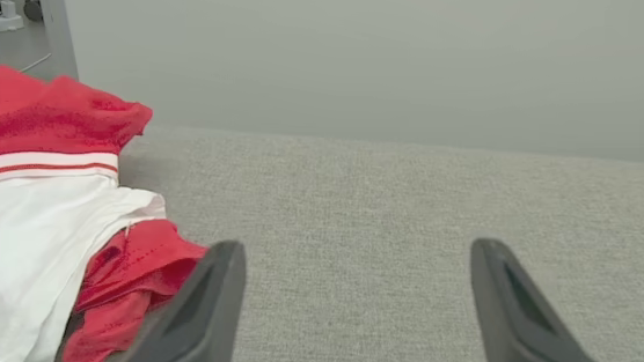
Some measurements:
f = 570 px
The distance from the camera to the spot at pixel [470, 113] is 0.688 m.
The distance between the lens and the spot at pixel [496, 50] is 0.645 m.
Between the spot at pixel [194, 301] and the spot at pixel [82, 352], the distance is 0.164 m.
